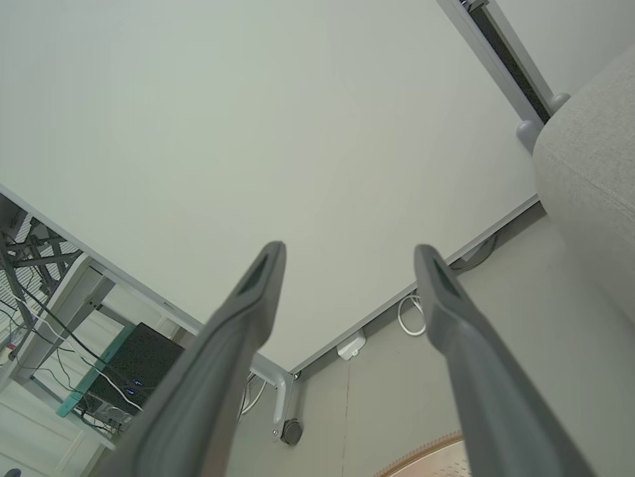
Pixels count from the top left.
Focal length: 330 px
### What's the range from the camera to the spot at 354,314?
0.925 m.

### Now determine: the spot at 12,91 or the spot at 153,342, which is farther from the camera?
The spot at 153,342.

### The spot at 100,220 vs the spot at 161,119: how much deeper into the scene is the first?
0.142 m.

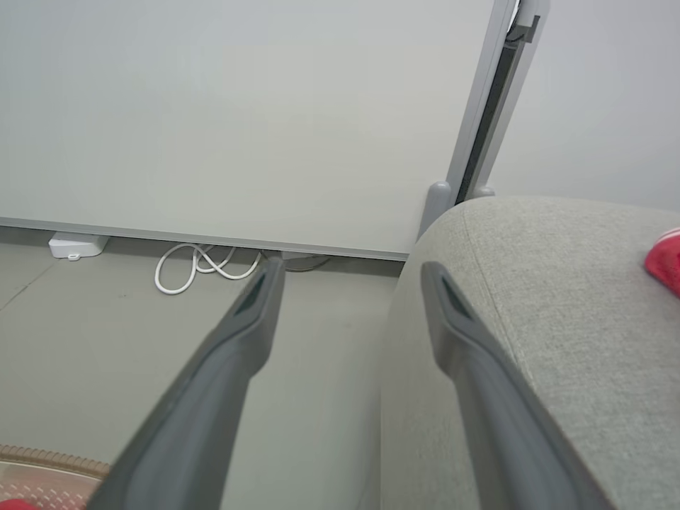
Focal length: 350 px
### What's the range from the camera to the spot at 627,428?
0.137 m.

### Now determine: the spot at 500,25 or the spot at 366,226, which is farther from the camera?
The spot at 366,226.

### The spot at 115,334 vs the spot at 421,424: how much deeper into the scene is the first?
0.354 m.

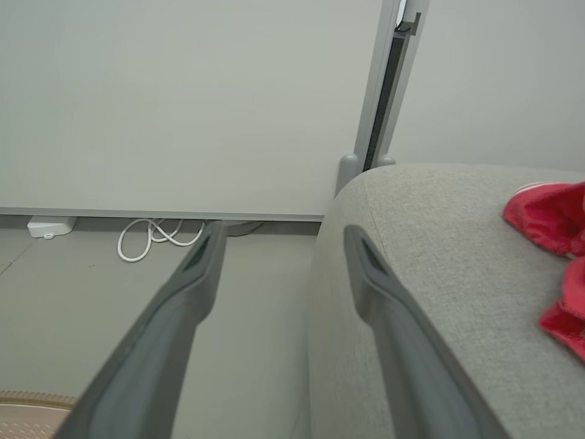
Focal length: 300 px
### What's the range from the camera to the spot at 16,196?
0.655 m.

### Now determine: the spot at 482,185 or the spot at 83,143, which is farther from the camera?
The spot at 83,143.

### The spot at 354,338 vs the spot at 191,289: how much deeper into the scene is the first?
0.149 m.

